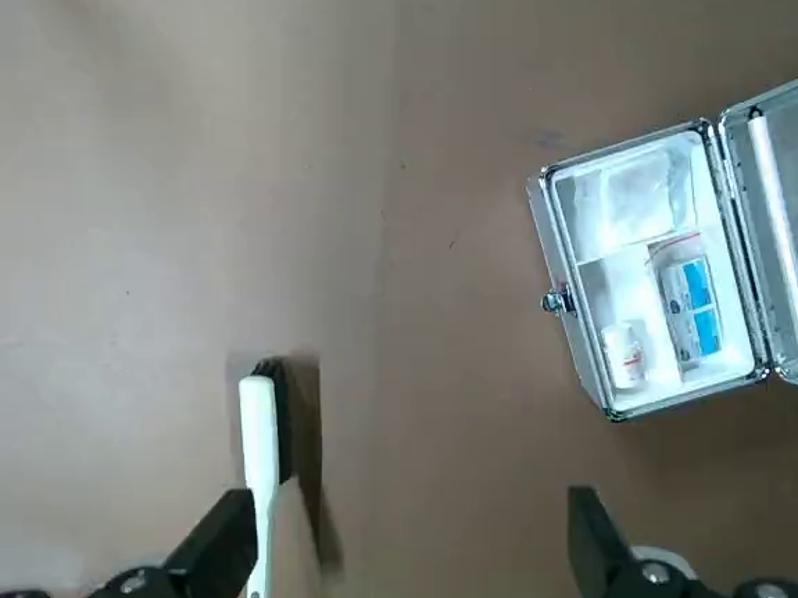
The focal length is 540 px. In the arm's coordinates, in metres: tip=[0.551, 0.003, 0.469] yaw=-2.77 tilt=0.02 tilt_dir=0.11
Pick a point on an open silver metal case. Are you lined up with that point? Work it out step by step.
Open silver metal case: at (680, 303)
Spot straight below the gripper: (449, 308)
Error right in the image: about 0.224 m
Error up in the image: about 0.015 m
Image right, in the arm's axes = (cos(yaw), sin(yaw)) = (cos(-2.77), sin(-2.77)) = (-0.932, -0.363)
Image up, in the arm's axes = (-sin(yaw), cos(yaw)) = (0.363, -0.932)
Move = error right * image right + error up * image up = 0.224 * (-0.932, -0.363) + 0.015 * (0.363, -0.932) = (-0.203, -0.095) m
New position = tip + move = (0.551, 0.003) + (-0.203, -0.095) = (0.348, -0.092) m
Distance to move = sqrt((-0.203)^2 + (-0.095)^2) = 0.224 m
Lined up (within 0.02 m)? 0.224 >= 0.02, so no
